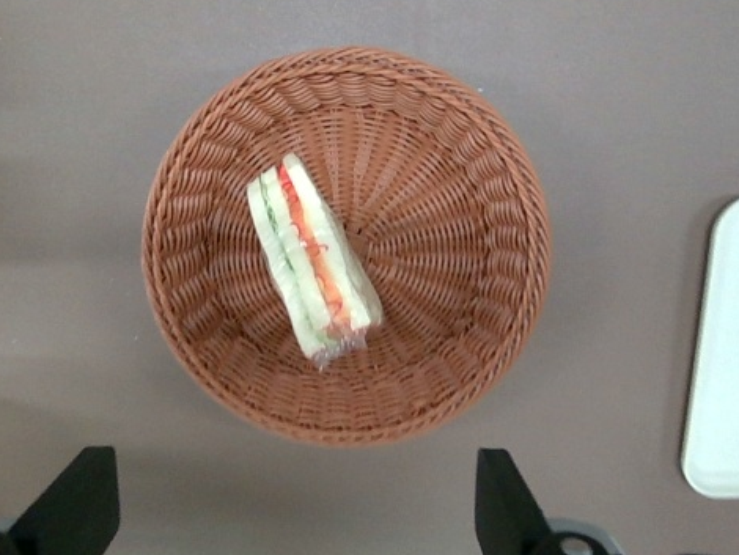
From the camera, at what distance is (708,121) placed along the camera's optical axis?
475mm

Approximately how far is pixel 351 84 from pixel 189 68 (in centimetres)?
13.0

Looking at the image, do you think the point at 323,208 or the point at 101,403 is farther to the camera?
the point at 101,403

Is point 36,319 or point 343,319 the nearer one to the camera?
point 343,319

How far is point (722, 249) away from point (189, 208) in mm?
421

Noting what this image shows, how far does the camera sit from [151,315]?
0.502 metres

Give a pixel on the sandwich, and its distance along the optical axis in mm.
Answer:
(313, 263), 395 mm

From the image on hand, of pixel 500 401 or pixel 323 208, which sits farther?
pixel 500 401

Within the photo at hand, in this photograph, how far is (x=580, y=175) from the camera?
48.2 centimetres

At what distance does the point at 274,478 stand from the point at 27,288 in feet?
0.872

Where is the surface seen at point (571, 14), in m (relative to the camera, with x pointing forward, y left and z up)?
(0.452, -0.150, 0.195)

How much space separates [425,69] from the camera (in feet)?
1.328

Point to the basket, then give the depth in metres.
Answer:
[469, 334], 0.485 metres

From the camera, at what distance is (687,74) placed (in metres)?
0.465

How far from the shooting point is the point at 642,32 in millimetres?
457

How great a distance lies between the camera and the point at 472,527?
1.835 ft

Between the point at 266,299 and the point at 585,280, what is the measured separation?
260 millimetres

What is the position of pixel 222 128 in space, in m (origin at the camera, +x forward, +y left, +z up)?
(0.422, 0.103, 0.105)

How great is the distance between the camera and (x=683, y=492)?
0.555 m
